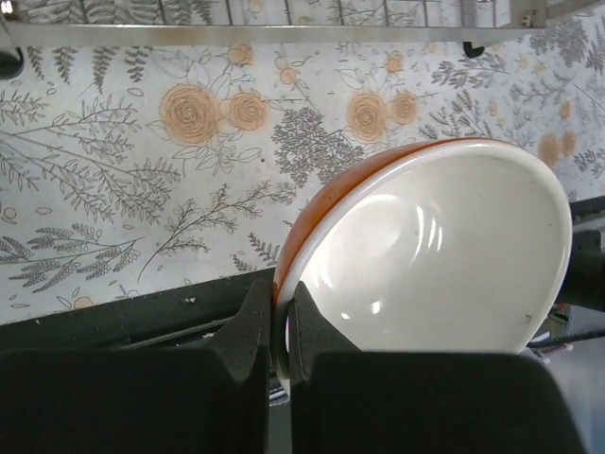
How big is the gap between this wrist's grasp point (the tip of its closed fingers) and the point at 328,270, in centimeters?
2.5

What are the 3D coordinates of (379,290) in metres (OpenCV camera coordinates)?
(0.033, 0.028, 0.178)

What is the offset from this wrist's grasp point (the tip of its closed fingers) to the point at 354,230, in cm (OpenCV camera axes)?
(2.8, -1.9, 1.6)

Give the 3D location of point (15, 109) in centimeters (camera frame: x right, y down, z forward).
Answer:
(-15.9, -6.5, 21.8)

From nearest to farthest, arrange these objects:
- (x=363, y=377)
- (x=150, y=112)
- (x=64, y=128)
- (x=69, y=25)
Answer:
(x=363, y=377)
(x=69, y=25)
(x=64, y=128)
(x=150, y=112)

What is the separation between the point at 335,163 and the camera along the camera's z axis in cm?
32.6

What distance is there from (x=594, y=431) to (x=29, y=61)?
0.772 meters

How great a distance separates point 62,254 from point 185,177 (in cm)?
8.8

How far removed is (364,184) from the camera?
0.112 metres

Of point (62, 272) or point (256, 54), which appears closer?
point (62, 272)

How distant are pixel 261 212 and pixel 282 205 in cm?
1.8

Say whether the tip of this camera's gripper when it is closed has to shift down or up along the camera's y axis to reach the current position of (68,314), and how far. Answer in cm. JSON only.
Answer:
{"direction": "down", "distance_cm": 3.3}

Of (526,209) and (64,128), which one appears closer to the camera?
(526,209)

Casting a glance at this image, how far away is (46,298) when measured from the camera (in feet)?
0.765

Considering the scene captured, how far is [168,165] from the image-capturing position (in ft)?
0.859

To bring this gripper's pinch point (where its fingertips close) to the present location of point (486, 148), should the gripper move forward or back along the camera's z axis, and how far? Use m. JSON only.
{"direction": "back", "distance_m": 0.027}

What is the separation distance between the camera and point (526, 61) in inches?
17.07

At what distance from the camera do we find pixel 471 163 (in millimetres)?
140

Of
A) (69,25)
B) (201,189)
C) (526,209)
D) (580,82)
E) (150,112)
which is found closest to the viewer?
(526,209)

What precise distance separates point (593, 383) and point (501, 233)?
0.558 metres

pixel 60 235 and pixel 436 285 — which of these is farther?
pixel 60 235

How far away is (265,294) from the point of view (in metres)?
0.120

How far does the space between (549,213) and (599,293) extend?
0.348 metres

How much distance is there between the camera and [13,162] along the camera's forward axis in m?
0.220

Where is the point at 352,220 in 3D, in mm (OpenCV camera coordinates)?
(20, -2, 163)

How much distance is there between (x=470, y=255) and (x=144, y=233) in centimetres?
19.2

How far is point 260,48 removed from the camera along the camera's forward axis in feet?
0.940
